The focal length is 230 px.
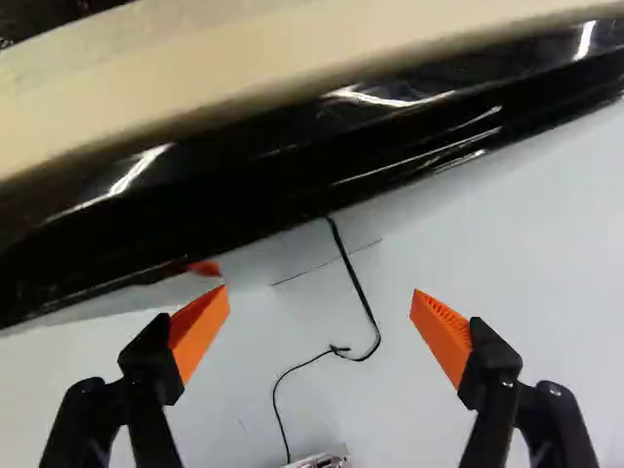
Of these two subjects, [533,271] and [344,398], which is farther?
[533,271]

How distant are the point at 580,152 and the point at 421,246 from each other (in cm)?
93.9

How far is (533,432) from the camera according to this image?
10.1 cm

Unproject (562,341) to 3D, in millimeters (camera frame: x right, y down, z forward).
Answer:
(960, 380, 913)

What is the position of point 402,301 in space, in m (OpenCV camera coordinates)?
(0.303, 0.210, 0.890)

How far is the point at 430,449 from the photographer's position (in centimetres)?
81.2

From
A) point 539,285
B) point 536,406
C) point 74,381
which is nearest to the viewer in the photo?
point 536,406

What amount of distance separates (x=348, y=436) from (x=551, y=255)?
1.082 meters

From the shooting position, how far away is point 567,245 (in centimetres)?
98.1

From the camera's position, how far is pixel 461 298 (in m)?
0.913

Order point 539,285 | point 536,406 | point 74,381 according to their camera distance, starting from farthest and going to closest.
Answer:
point 539,285 → point 74,381 → point 536,406

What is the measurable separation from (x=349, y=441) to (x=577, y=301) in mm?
1073

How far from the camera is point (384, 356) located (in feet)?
2.793

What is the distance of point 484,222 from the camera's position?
972mm

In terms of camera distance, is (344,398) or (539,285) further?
(539,285)

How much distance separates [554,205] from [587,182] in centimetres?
23.1

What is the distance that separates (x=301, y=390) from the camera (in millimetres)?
806

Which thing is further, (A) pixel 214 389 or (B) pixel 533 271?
(B) pixel 533 271

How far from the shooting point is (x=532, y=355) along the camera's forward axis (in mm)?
896

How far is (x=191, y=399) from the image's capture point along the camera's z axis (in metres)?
0.756

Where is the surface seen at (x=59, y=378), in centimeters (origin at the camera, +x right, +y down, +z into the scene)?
(-83.0, 41.6, 69.9)

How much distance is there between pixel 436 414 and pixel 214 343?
82.6cm

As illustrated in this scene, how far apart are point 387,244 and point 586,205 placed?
95.1cm
